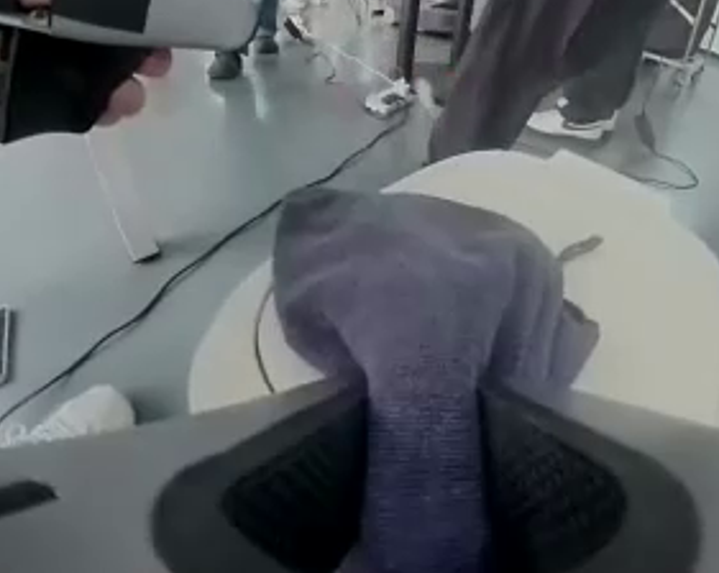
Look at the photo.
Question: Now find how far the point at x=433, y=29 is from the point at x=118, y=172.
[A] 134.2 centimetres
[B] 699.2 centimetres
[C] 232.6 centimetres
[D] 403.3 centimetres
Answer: C

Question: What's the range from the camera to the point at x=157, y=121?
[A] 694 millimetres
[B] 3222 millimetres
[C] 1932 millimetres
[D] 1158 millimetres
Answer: D

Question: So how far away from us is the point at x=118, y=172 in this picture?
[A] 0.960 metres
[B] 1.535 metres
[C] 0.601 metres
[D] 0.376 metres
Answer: C

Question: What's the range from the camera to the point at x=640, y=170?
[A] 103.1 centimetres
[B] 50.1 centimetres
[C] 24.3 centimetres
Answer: A

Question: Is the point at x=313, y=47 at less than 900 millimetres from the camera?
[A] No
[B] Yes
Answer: A

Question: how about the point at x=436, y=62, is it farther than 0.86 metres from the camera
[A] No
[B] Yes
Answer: B

